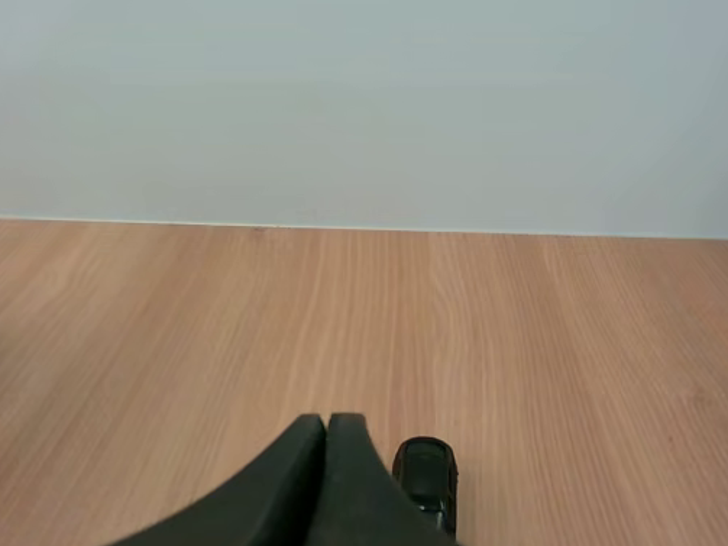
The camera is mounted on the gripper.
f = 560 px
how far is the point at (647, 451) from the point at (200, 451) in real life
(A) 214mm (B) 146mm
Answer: (A) 214mm
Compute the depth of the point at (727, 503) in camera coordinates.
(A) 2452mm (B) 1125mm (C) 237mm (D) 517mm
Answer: (C) 237mm
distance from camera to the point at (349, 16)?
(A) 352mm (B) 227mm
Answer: (A) 352mm
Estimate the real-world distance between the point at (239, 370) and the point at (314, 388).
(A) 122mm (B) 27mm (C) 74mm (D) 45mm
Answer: (D) 45mm
